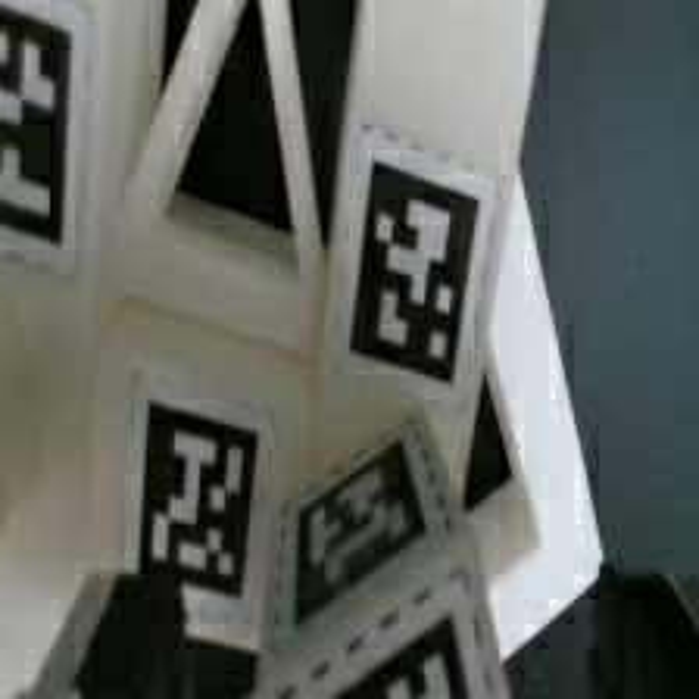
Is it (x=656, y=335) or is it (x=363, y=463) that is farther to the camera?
(x=656, y=335)

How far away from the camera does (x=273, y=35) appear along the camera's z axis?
0.283ft

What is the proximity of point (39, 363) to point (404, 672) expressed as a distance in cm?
7.1

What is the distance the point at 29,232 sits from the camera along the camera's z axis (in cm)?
8.4

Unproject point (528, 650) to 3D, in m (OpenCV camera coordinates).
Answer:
(0.079, 0.078, 0.224)

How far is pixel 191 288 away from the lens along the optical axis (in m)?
0.093

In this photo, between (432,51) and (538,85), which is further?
(538,85)

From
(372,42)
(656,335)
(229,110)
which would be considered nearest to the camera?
(372,42)

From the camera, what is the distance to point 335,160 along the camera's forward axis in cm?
18.1

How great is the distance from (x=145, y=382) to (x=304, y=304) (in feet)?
0.097

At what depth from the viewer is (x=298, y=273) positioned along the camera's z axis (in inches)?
3.68

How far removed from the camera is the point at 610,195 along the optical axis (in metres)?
0.188

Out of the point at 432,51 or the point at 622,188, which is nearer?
the point at 432,51

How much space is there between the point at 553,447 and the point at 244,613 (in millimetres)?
120

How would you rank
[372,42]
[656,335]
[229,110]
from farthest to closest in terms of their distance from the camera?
[656,335]
[229,110]
[372,42]

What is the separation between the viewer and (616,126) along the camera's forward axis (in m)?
0.184

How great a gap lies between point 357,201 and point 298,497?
3.2cm

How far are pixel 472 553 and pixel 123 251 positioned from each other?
0.224 ft

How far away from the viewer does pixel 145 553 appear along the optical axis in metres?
0.093

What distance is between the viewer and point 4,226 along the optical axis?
83 millimetres

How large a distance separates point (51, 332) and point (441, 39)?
7.3cm

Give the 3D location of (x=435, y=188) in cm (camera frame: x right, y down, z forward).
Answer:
(1.4, -1.5, 8.5)

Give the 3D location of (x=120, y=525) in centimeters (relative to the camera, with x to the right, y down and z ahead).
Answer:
(-4.4, 1.9, 9.2)
